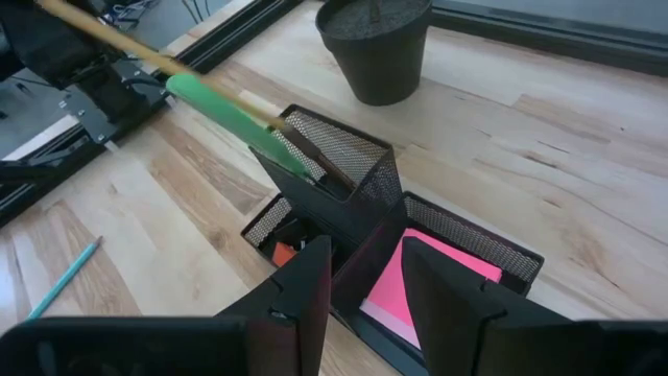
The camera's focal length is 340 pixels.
range to pixel 181,257: 35 centimeters
depth to pixel 325,96: 44 centimeters
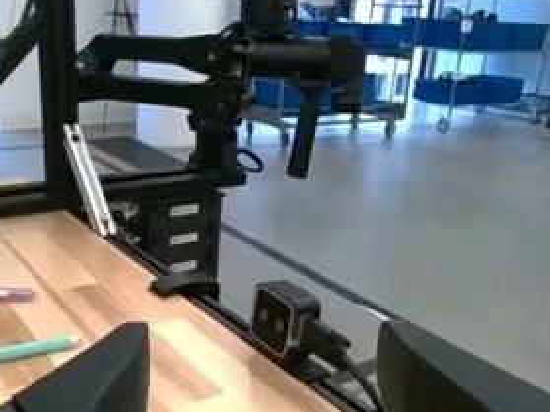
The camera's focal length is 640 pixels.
range to pixel 204,330: 52 centimeters
depth to pixel 263,24: 90 centimeters
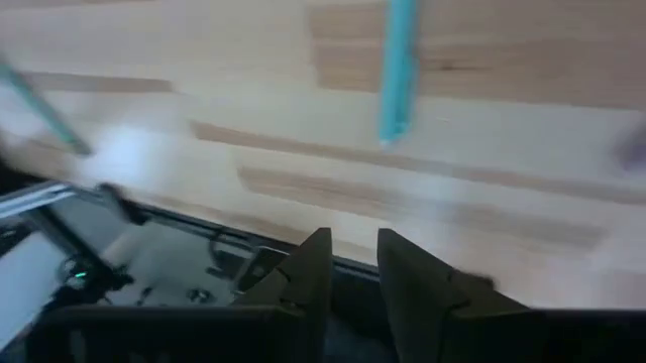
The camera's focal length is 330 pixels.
range to pixel 155,42: 19 centimeters
depth to pixel 516,198: 16 centimeters
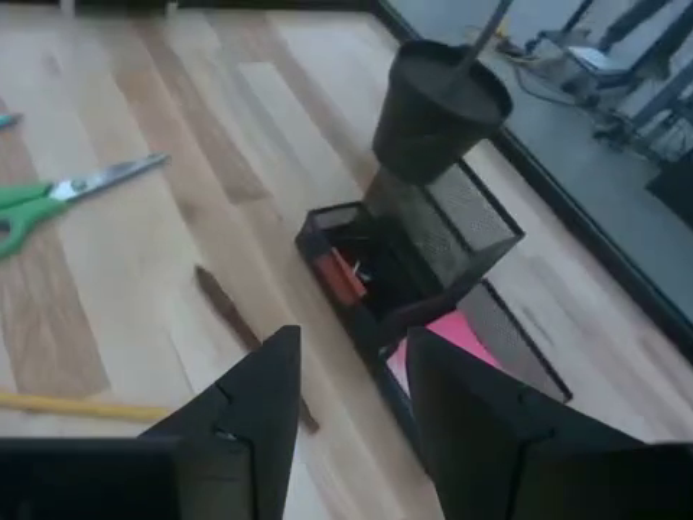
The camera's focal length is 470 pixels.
range to pixel 236,129: 44 centimeters
depth to pixel 667,55: 284 centimeters
